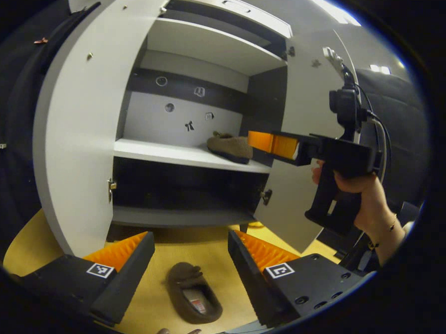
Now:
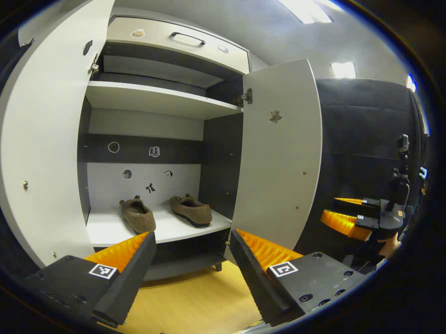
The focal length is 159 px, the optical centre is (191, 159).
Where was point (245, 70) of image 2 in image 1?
[288, 36]
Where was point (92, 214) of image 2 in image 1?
[125, 138]
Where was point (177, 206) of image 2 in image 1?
[216, 142]
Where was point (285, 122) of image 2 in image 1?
[323, 67]
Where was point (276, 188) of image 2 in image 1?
[319, 123]
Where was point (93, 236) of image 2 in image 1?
[119, 146]
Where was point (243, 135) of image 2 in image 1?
[287, 81]
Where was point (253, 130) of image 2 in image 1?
[296, 76]
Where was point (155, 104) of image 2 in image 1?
[208, 47]
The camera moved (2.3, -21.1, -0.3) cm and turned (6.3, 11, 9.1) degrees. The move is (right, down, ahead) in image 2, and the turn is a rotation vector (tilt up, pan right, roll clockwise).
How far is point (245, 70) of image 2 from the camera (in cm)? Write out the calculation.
Match in image 1: (288, 36)
Lens distortion: too large to triangulate
Depth by eye: about 51.6 cm
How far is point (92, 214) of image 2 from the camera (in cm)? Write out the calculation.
Match in image 1: (125, 138)
Lens distortion: too large to triangulate
Depth by eye: about 47.7 cm
